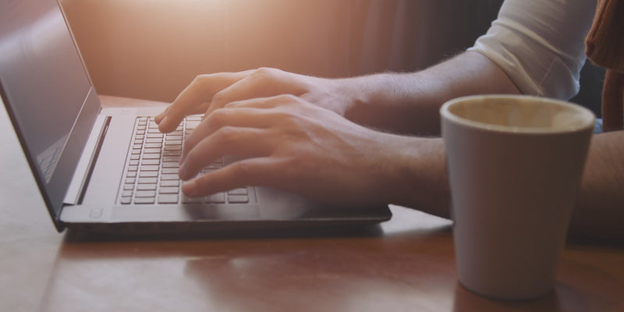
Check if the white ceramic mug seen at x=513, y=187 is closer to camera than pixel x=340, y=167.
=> Yes.
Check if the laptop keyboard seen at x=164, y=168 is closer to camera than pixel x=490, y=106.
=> No.
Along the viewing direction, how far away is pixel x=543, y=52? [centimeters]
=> Approx. 94.0 centimeters.
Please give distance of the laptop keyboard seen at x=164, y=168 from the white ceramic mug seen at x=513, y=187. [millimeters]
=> Approx. 305 millimeters.
